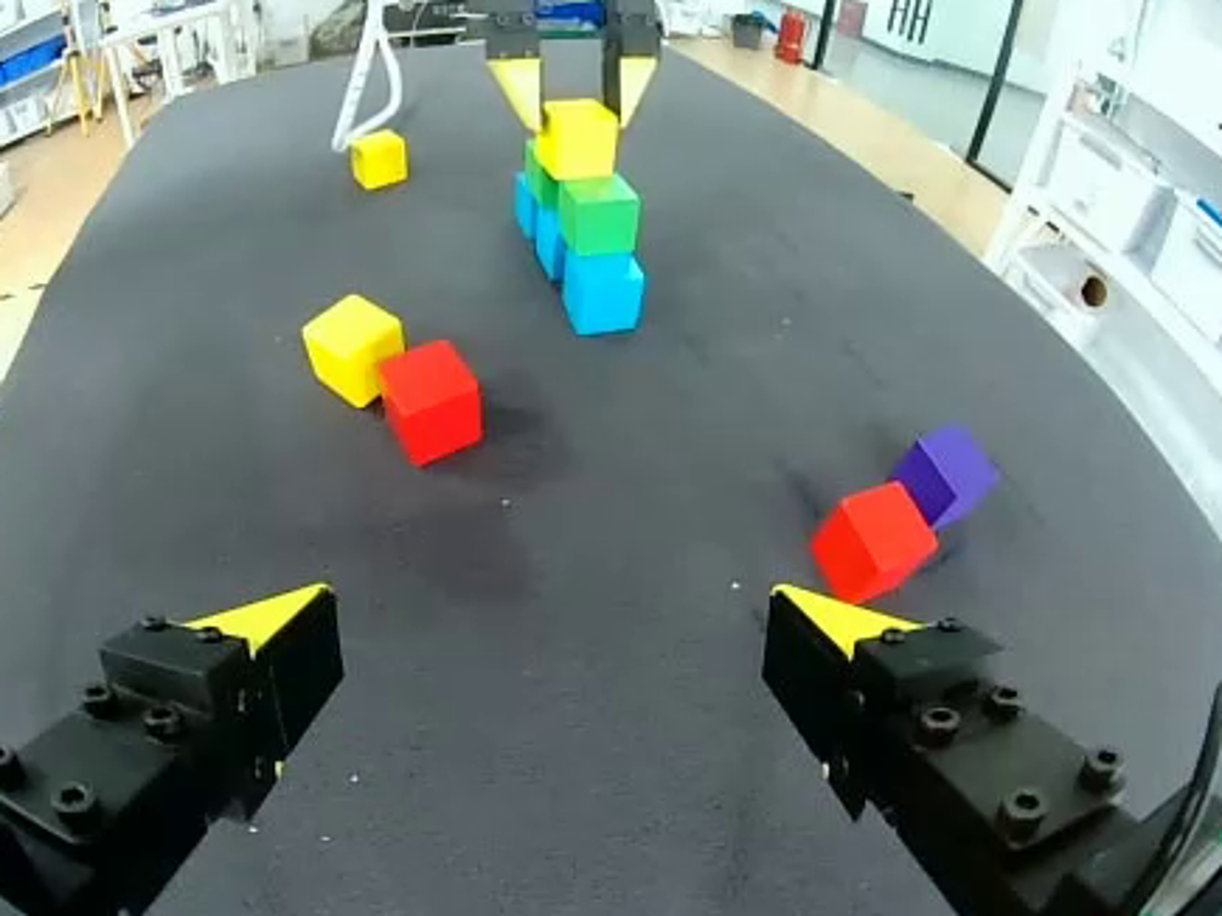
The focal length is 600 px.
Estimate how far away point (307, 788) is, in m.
0.130
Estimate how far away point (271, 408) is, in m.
0.231
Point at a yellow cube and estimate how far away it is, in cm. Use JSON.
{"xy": [352, 335], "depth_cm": 22.3}
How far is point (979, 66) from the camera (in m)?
2.387
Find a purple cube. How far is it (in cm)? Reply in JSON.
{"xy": [945, 470], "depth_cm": 19.6}
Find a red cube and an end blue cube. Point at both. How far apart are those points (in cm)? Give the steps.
Red cube: pixel (428, 386), depth ≈ 20.7 cm
End blue cube: pixel (602, 288), depth ≈ 26.5 cm
Offset in the image plane ≈ 7.8 cm
Depth offset = 26.5 − 20.7 = 5.8 cm
Straight-line distance = √(offset in the image plane² + depth offset²) = √(7.8² + 5.8²) = 9.7 cm
